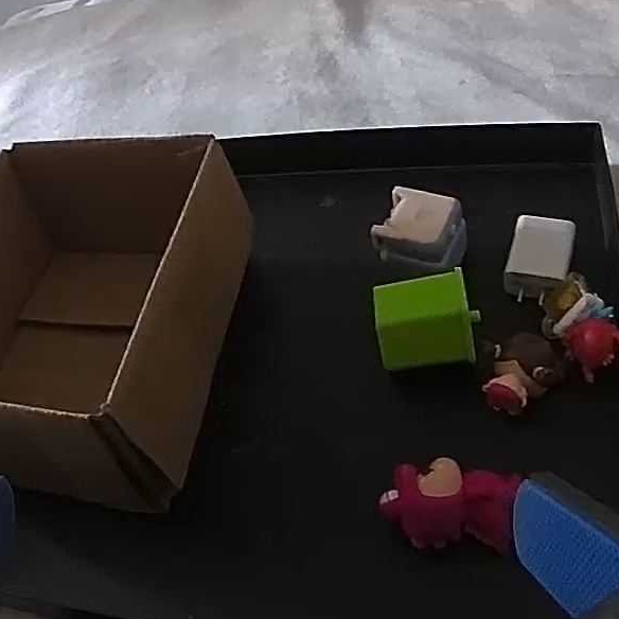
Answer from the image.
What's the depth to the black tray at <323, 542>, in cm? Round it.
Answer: About 34 centimetres.
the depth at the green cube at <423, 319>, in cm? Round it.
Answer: About 36 centimetres.
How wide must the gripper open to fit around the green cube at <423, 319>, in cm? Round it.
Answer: About 5 centimetres.
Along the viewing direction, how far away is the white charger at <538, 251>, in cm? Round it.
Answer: About 40 centimetres.
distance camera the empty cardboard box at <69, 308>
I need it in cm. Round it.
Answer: About 47 centimetres.
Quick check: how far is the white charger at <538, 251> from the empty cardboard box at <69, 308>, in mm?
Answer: About 275 millimetres.
